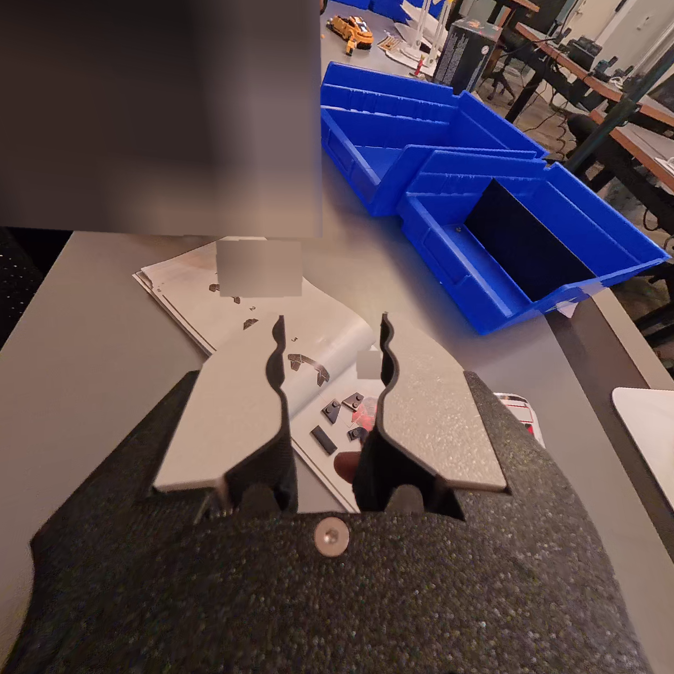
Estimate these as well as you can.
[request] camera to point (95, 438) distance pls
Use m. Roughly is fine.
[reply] 0.20
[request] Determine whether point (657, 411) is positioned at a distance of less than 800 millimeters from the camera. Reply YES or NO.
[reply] YES.
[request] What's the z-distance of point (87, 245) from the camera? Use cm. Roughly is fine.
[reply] 27
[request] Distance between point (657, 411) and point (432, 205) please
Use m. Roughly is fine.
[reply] 0.39
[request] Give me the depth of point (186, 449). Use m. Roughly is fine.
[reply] 0.07
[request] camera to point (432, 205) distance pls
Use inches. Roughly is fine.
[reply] 16
